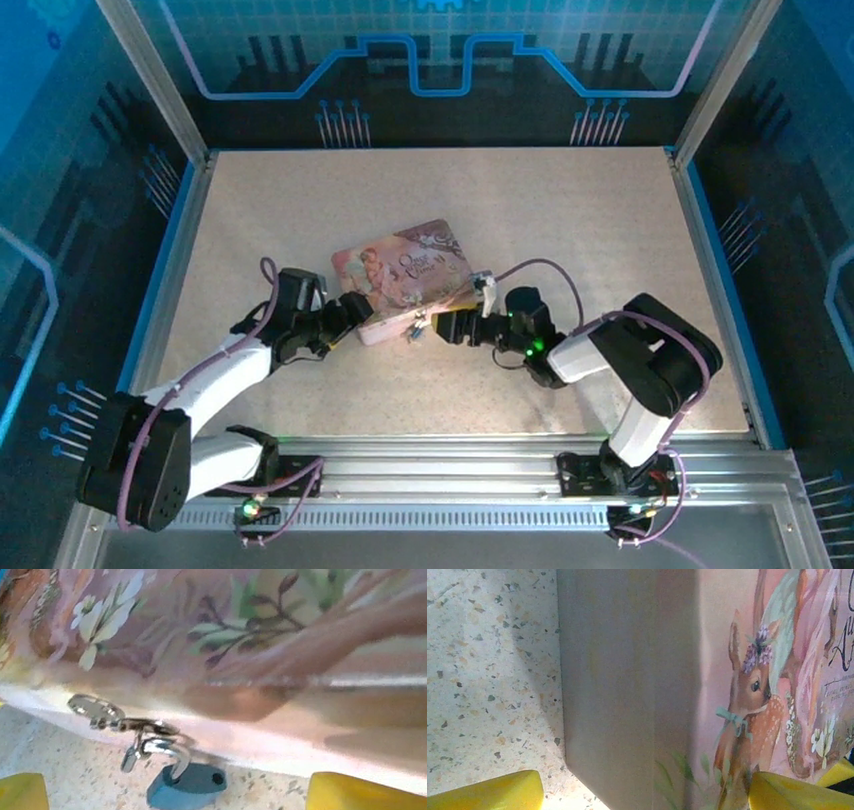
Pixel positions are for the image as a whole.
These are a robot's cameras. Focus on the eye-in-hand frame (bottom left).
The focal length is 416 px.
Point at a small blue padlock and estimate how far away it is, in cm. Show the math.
Pixel: (187, 787)
Opposite edges: (149, 787), (226, 787)
Span in the image = 226 - 149 = 77 px
Actual span ≈ 2.9 cm
Distance from the camera = focal length × actual span / span in the image = 416 × 2.9 / 77 = 15.7 cm
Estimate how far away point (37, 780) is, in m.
0.089
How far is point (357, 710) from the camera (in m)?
0.065
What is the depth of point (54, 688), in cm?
12.6
